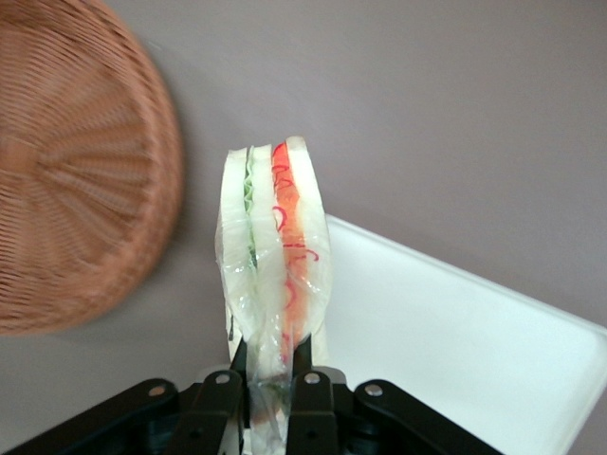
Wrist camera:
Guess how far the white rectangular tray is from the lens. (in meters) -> 0.400
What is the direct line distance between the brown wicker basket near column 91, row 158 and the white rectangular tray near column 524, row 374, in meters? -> 0.490
